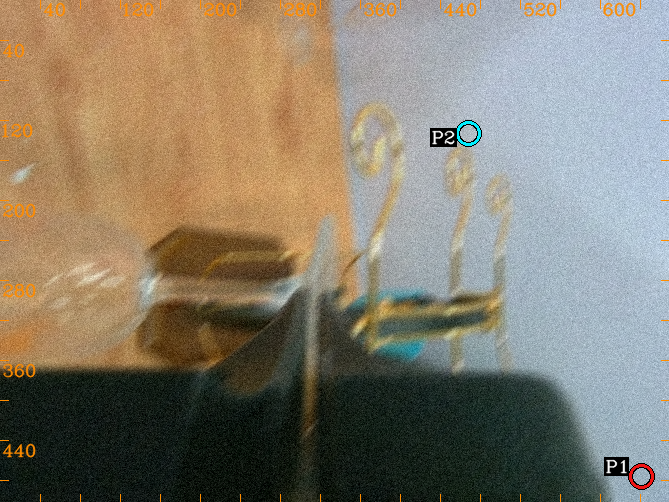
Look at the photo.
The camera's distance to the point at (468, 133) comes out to 0.587 m.
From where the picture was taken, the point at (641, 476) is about 0.571 m away.
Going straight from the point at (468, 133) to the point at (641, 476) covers 0.545 m.
